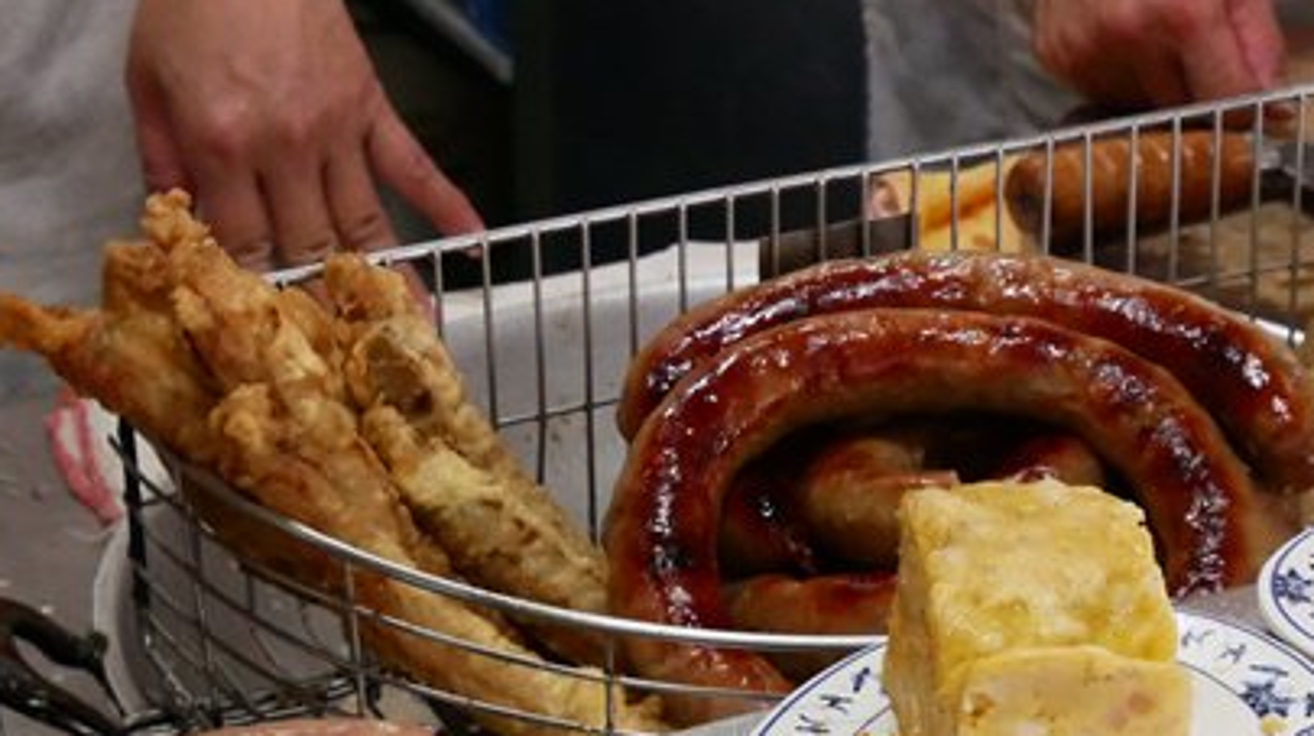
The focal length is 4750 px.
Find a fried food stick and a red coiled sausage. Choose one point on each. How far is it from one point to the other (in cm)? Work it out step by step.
Fried food stick: at (455, 452), depth: about 140.1 cm
Red coiled sausage: at (1026, 293), depth: about 142.9 cm
Difference in the image plane: about 17.4 cm
Depth difference = 142.9 - 140.1 = 2.8 cm
Distance = sqrt(difference in the image plane^2 + depth difference^2) = sqrt(17.4^2 + 2.8^2) = 17.6 cm
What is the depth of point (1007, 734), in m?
1.14
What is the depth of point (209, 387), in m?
1.37
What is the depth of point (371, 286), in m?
1.42
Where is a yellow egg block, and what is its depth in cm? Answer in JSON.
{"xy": [1039, 701], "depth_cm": 113.5}
